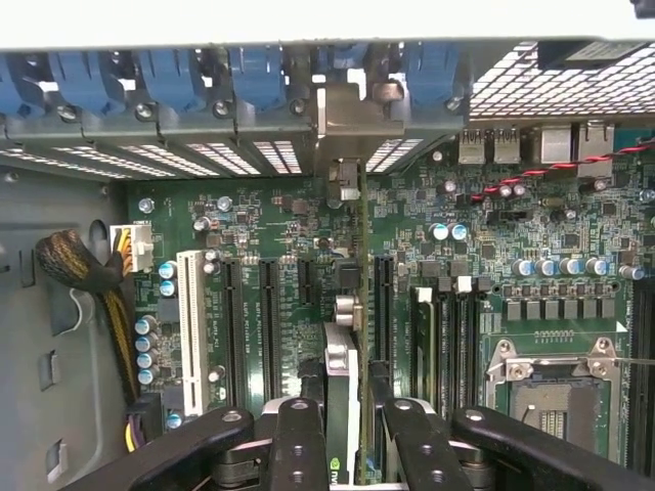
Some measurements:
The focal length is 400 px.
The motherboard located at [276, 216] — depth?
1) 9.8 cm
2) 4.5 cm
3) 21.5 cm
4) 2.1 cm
3) 21.5 cm

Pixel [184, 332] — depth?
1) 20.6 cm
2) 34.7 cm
1) 20.6 cm

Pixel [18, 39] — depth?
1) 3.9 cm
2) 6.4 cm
2) 6.4 cm

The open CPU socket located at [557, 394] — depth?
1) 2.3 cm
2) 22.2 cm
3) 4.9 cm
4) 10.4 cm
2) 22.2 cm

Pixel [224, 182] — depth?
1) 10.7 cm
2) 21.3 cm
2) 21.3 cm

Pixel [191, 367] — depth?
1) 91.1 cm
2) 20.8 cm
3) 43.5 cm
2) 20.8 cm

